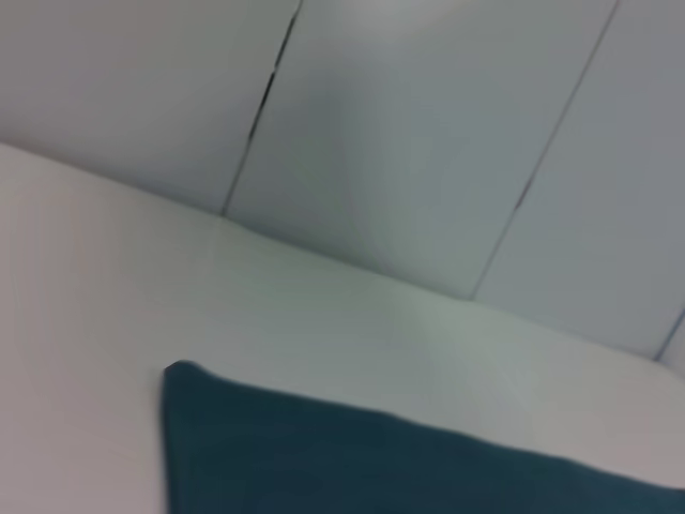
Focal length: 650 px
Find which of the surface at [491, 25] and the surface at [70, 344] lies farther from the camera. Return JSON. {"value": "surface at [491, 25]"}
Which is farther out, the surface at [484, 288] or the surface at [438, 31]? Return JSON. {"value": "surface at [484, 288]"}
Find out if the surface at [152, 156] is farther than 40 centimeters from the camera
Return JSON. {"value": true}
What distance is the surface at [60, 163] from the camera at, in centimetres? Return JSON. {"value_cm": 78.4}
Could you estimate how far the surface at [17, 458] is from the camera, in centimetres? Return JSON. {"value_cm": 32.0}
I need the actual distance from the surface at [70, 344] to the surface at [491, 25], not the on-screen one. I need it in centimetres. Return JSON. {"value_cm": 66.2}
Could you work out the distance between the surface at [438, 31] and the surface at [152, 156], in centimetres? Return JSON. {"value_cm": 39.5}
